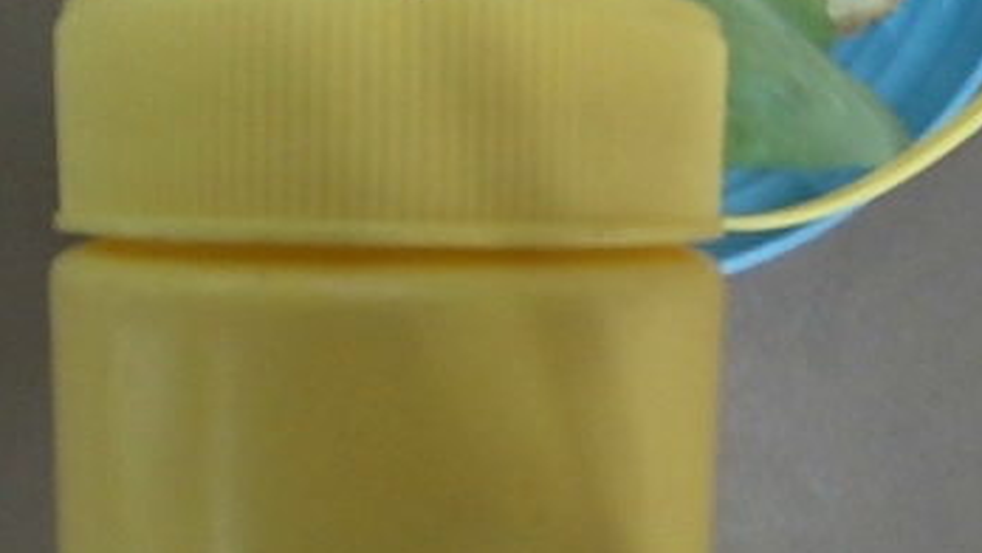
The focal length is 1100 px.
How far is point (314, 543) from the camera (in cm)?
8.1
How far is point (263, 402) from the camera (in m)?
0.08
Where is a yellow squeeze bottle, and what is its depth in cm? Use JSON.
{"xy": [388, 306], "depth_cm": 7.9}
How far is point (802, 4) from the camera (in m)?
0.21
